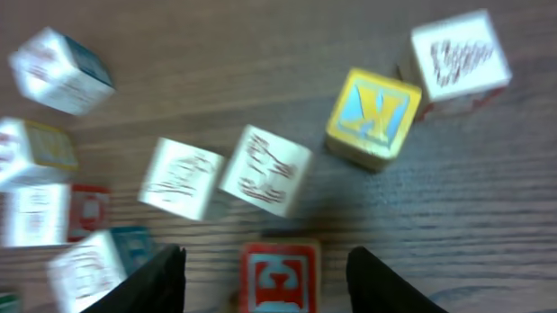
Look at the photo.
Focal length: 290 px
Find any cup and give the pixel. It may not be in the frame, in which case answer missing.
missing
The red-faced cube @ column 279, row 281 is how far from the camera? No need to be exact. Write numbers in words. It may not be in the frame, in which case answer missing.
one hundred eleven millimetres
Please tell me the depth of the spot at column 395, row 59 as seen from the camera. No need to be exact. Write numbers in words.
one hundred forty-nine millimetres
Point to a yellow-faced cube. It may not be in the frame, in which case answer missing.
column 374, row 117
